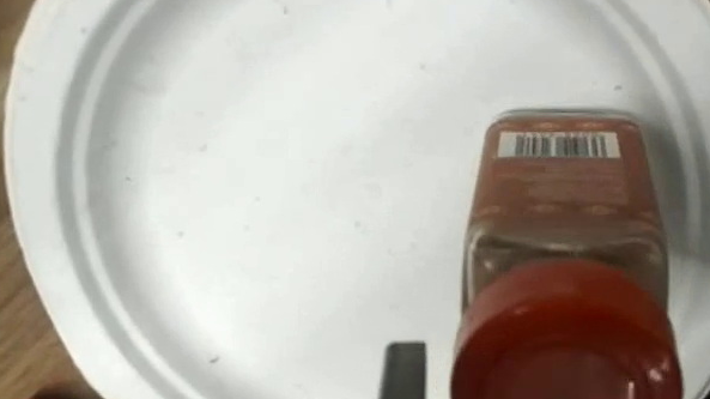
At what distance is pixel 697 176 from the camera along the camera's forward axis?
228 mm

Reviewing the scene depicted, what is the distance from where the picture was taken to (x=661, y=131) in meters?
0.23

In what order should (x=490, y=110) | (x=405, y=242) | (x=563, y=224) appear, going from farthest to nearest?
(x=405, y=242)
(x=490, y=110)
(x=563, y=224)

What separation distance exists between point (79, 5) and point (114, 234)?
0.248ft

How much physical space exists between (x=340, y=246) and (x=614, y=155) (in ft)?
0.32

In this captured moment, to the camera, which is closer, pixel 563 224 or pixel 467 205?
pixel 563 224

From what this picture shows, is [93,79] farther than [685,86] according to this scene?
Yes

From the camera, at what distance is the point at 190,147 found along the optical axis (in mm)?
273

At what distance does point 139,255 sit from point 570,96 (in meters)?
0.14

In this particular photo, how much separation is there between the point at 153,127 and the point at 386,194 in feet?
0.24

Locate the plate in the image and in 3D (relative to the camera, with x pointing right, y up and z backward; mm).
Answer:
[343, 168], at (-3, 9, -266)

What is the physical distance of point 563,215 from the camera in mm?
187

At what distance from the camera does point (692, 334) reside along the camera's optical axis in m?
0.24

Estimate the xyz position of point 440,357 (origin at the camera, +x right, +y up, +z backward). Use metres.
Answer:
(0.028, -0.052, -0.286)

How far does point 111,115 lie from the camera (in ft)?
0.87

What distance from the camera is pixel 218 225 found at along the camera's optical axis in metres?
0.28

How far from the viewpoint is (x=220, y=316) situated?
11.69 inches

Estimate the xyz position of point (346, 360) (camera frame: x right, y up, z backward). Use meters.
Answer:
(-0.003, -0.054, -0.294)
